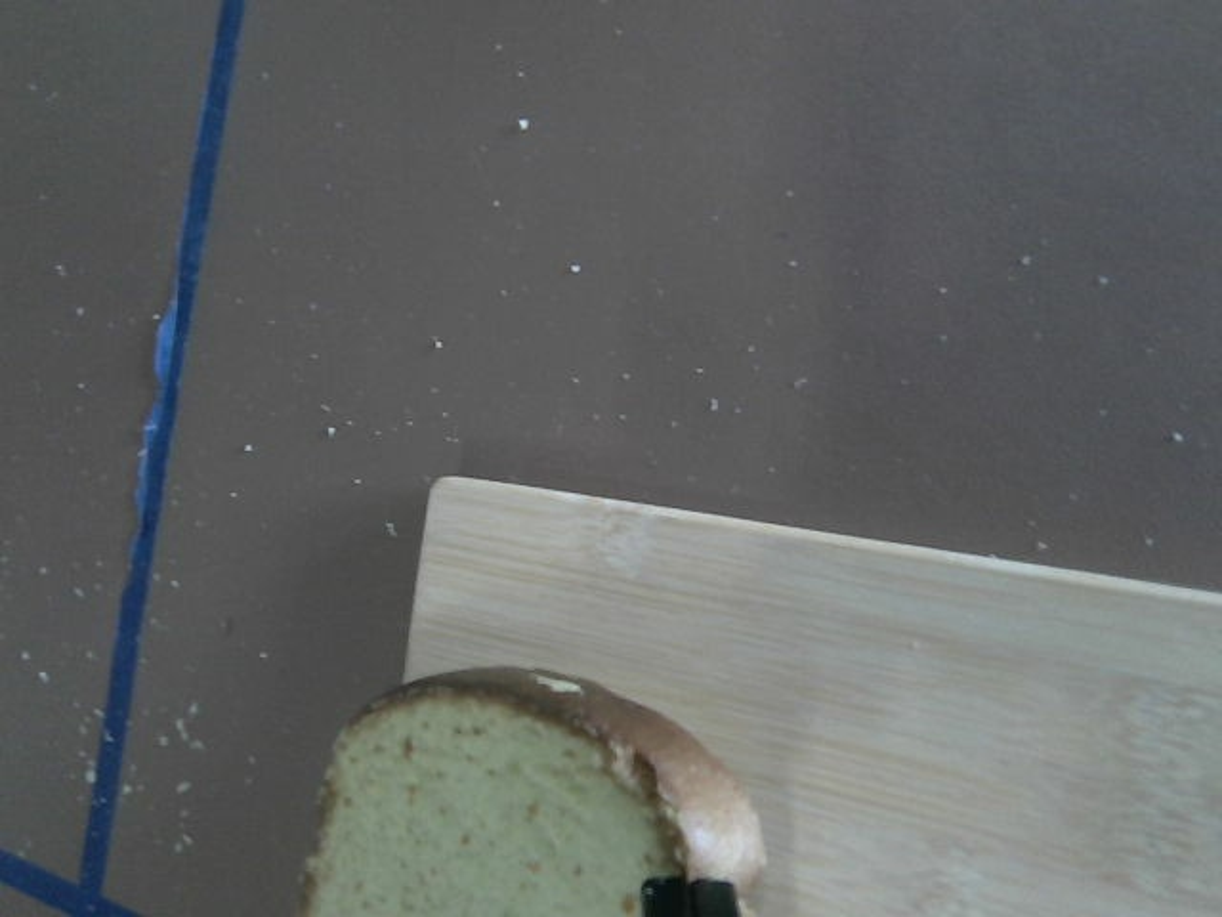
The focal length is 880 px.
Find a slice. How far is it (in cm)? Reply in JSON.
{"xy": [489, 791], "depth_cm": 16.1}
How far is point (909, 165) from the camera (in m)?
0.201
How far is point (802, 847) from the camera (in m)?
0.181
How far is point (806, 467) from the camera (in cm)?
20.5
